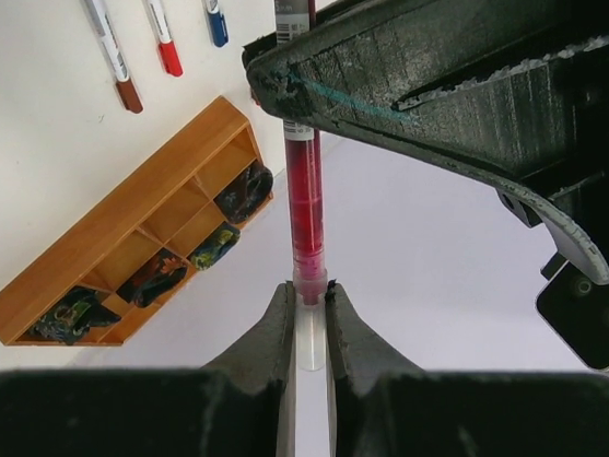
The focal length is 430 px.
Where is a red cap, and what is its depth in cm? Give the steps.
Pixel: (168, 53)
Opposite edges: (165, 44), (176, 76)
Size in the image = √((176 - 165)² + (76 - 44)²) = 34 px
True size ≈ 3.2 cm
Depth = focal length × true size / size in the image = 430 × 3.2 / 34 = 40.5 cm
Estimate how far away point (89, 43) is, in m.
0.32
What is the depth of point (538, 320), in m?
0.78
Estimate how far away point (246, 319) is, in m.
0.77
